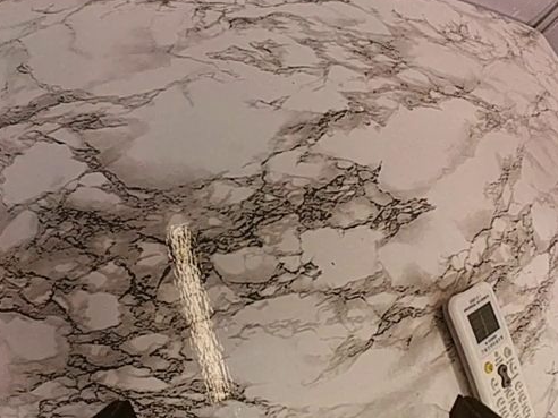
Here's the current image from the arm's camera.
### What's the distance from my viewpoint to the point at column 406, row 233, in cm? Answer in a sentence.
Along the camera's viewing axis, the point at column 406, row 233 is 27.7cm out.

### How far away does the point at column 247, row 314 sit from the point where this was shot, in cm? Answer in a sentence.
Along the camera's viewing axis, the point at column 247, row 314 is 21.7cm out.

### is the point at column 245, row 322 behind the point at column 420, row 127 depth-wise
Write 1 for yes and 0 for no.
0

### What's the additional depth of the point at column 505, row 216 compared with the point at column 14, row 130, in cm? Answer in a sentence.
How much farther the point at column 505, row 216 is than the point at column 14, row 130 from the camera: 11.0cm.

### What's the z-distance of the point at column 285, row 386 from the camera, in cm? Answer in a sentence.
The point at column 285, row 386 appears at a camera distance of 20.6cm.

